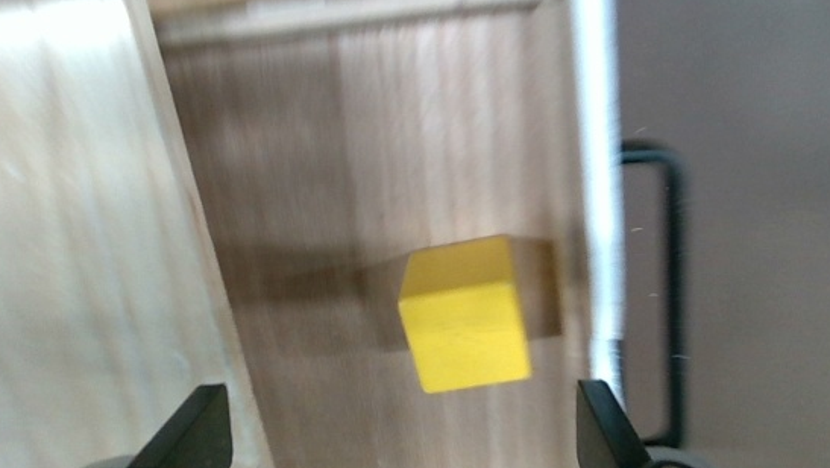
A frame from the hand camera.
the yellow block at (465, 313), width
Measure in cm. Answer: 5.1 cm
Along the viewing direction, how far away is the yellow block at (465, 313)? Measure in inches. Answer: 9.8 in
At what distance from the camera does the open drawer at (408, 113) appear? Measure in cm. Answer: 26.6 cm
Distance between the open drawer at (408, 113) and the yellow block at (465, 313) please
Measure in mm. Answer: 92 mm
